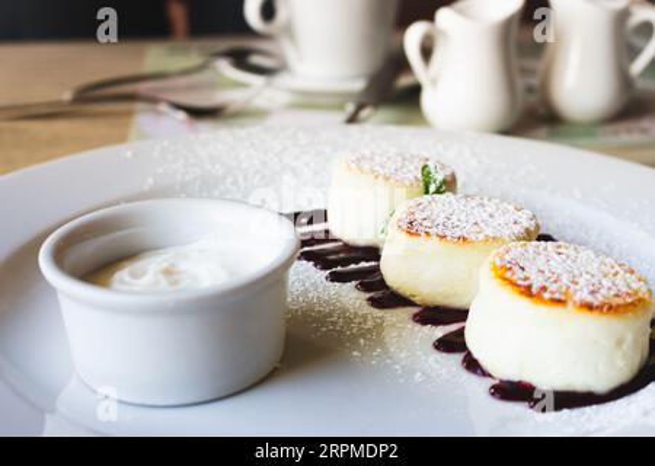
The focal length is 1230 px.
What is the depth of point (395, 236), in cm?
43.6
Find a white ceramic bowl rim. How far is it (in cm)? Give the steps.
Pixel: (160, 297)
Edges: (41, 268), (297, 251)
Span in the image = √((297 - 41)² + (268 - 251)²) = 257 px
Physical span ≈ 7.7 cm
Depth = focal length · physical span / span in the image = 1230 · 7.7 / 257 = 36.9 cm
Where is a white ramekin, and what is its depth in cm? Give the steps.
Pixel: (173, 319)
Edges: (60, 302), (284, 302)
Span in the image = 284 - 60 = 224 px
Physical span ≈ 6.8 cm
Depth = focal length · physical span / span in the image = 1230 · 6.8 / 224 = 37.3 cm
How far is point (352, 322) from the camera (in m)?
0.424
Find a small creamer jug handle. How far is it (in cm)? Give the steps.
Pixel: (418, 48)
Edges: (418, 22), (421, 85)
Span in the image = √((421 - 418)² + (85 - 22)²) = 63 px
Physical span ≈ 3.1 cm
Depth = focal length · physical span / span in the image = 1230 · 3.1 / 63 = 60.5 cm
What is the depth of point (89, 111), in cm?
65.7
